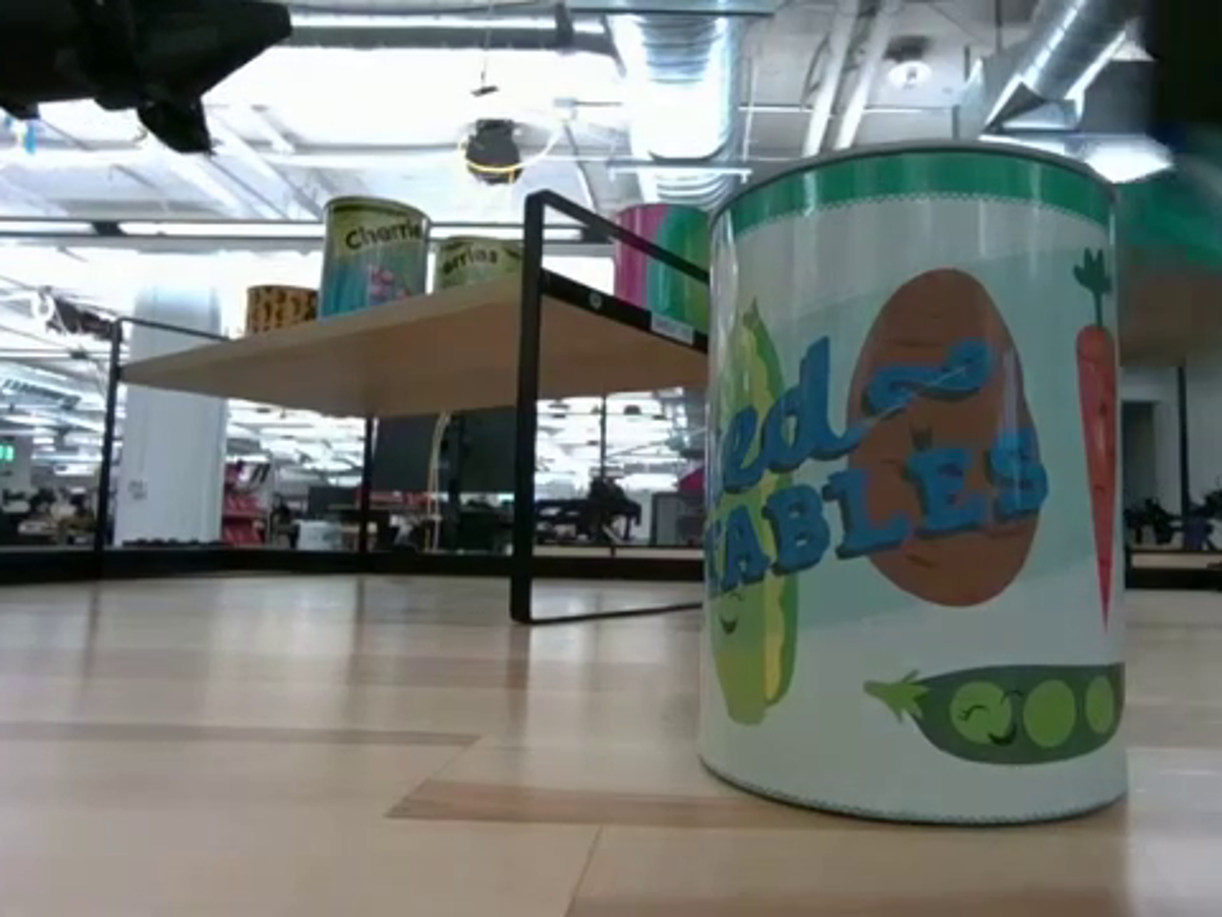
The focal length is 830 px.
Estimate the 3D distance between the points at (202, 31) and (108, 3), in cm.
4.0
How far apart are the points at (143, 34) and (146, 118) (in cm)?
8.6
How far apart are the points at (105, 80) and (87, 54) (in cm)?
1.3
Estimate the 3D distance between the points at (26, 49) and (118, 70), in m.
0.049
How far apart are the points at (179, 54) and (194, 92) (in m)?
0.039
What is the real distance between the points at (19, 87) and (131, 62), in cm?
5.7
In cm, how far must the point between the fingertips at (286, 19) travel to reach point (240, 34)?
2.7
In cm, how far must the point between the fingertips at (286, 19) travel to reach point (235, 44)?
3.1
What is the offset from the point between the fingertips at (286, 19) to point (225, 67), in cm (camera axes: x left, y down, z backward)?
3.3, 2.6, -0.1
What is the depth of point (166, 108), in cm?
50.3
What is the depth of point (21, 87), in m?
0.413
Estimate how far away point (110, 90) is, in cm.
43.5
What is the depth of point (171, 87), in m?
0.442
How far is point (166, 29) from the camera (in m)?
0.422
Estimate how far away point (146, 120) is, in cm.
48.1
